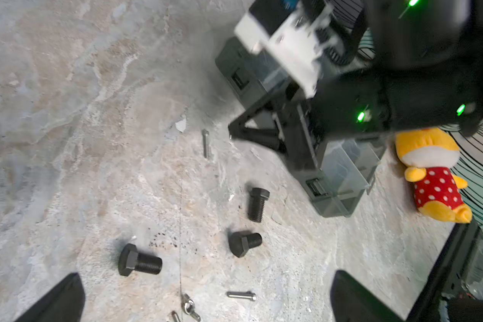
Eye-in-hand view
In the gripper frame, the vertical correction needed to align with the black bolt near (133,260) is 4.9 inches down.
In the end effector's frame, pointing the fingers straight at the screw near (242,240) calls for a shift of 1.5 inches to the right and 6.0 inches down.
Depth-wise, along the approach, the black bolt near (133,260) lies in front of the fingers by 4.1 inches.
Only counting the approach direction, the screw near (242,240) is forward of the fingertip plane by 6.0 inches.
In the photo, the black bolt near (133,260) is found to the left of the gripper.
